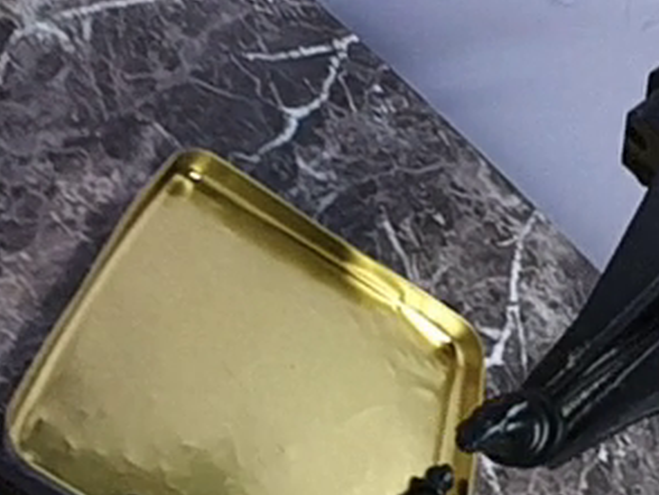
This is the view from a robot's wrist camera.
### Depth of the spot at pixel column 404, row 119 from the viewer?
Roughly 49.0 centimeters.

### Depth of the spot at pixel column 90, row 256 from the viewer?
Roughly 29.5 centimeters.

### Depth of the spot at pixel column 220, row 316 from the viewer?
Roughly 31.0 centimeters.

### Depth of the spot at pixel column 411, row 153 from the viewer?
Roughly 46.9 centimeters.

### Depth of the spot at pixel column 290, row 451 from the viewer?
Roughly 28.8 centimeters.

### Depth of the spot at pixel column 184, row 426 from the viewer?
Roughly 27.0 centimeters.

